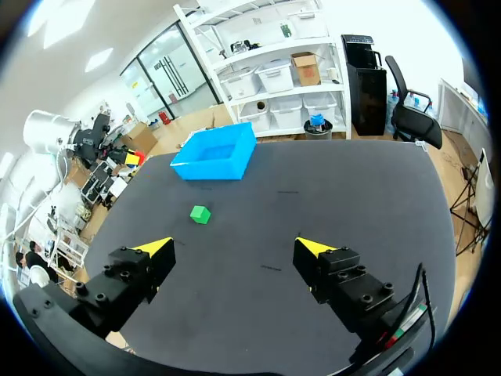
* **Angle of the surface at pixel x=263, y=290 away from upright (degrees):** 90
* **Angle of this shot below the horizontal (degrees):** 46
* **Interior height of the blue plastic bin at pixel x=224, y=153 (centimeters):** 7.0
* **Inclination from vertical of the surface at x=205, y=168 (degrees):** 0
